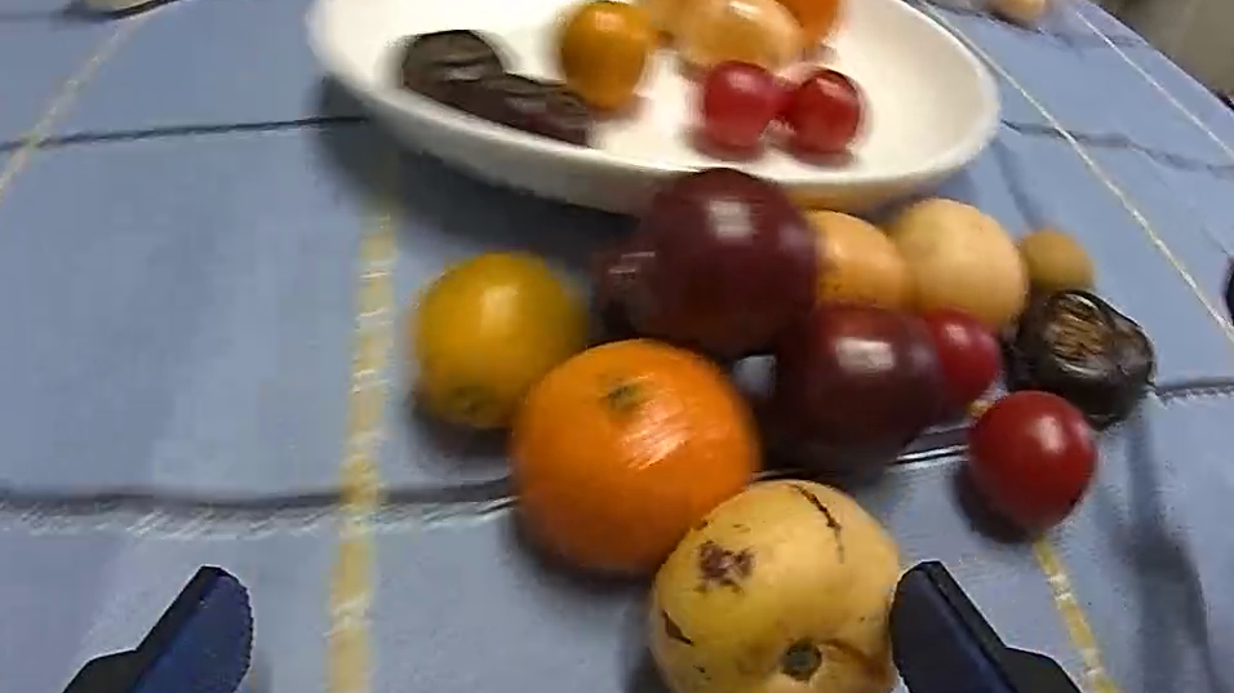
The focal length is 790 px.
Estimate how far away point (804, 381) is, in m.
0.16
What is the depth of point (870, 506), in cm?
17.0
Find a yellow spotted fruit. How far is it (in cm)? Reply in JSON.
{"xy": [775, 613], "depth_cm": 11.2}
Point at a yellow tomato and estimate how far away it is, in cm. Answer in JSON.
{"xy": [497, 336], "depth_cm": 15.7}
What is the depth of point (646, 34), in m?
0.25
